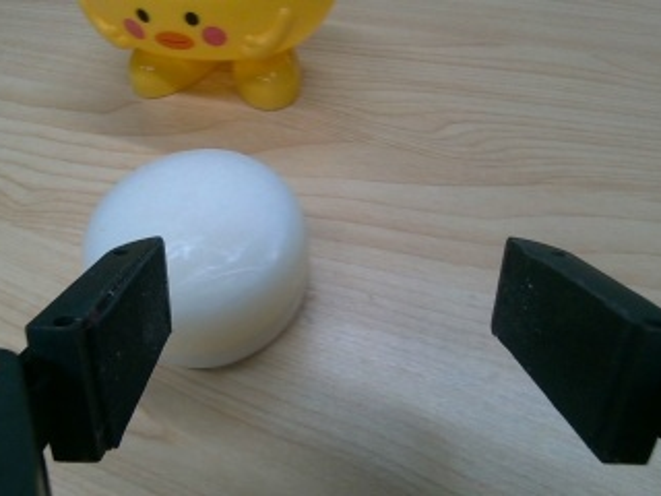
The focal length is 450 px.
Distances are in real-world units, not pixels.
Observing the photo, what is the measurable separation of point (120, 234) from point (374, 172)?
10.4 centimetres

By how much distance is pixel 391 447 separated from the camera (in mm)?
125

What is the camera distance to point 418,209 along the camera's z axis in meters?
0.174

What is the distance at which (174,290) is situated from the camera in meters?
0.115

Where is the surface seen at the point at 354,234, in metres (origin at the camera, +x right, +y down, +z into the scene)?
(0.008, -0.005, 0.167)

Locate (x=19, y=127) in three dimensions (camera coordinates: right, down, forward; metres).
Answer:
(-0.153, -0.060, 0.208)

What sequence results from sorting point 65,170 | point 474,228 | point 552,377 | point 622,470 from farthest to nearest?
point 65,170 → point 474,228 → point 622,470 → point 552,377

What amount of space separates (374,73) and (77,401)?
207 mm

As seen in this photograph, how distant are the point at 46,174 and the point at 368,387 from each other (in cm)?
16.4

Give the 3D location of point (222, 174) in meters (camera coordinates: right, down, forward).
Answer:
(-0.032, -0.022, 0.131)

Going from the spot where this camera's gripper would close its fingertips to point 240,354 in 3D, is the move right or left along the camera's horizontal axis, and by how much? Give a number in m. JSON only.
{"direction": "left", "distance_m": 0.026}

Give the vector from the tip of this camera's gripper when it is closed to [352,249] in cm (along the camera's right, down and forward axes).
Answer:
(0.8, -0.6, 5.1)

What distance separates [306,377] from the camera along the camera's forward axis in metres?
0.136

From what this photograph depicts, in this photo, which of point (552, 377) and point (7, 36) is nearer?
point (552, 377)

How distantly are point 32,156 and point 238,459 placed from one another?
0.167 metres

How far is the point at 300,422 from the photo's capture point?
128mm

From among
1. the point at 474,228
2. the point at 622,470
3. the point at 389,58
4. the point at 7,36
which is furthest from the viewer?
the point at 7,36

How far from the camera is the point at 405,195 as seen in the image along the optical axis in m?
0.179

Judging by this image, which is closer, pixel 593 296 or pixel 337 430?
pixel 593 296

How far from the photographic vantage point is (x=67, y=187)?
0.600 feet

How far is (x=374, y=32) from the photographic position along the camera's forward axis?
25.1 cm

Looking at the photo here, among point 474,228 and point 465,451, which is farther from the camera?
point 474,228

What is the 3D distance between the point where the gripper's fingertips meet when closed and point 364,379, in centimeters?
4.1

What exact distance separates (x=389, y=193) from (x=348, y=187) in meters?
0.016

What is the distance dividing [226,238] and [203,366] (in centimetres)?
4.0

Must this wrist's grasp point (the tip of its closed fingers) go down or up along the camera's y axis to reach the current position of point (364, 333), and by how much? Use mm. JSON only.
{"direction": "down", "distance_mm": 21}

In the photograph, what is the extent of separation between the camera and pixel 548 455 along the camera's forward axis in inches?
4.88
